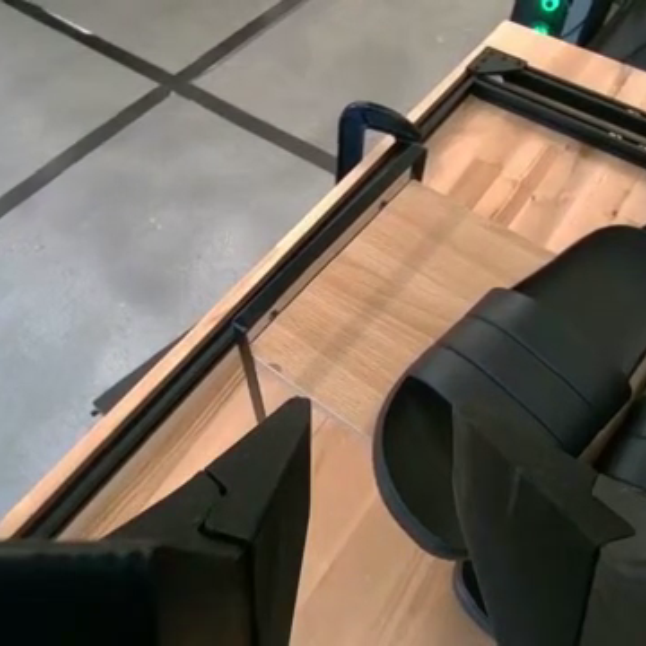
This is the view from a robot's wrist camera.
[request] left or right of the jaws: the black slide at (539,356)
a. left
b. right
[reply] b
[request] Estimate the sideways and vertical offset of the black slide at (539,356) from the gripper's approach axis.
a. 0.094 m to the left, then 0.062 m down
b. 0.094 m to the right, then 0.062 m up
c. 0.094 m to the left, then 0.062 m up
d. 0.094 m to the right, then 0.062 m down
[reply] d
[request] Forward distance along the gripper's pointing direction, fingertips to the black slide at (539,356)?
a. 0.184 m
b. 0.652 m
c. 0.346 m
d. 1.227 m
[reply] a
